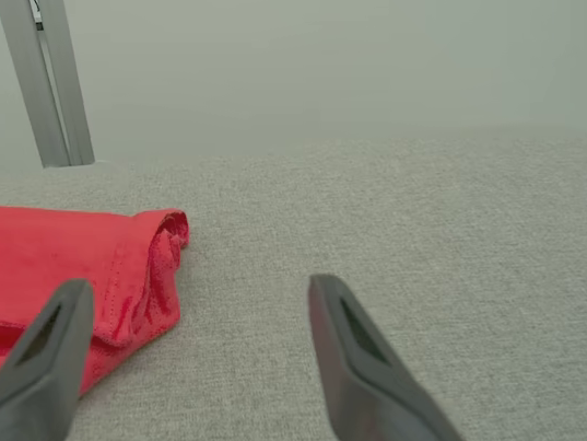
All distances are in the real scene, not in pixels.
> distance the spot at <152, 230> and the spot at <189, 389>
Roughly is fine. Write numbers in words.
Three inches
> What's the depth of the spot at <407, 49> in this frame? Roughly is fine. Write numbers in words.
Twenty-eight inches
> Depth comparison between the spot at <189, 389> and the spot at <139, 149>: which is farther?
The spot at <139, 149>
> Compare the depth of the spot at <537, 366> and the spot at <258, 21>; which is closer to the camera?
The spot at <537, 366>
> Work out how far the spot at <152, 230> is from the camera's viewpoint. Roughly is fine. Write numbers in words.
Ten inches
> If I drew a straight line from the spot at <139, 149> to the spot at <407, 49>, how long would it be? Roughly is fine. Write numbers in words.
Fourteen inches
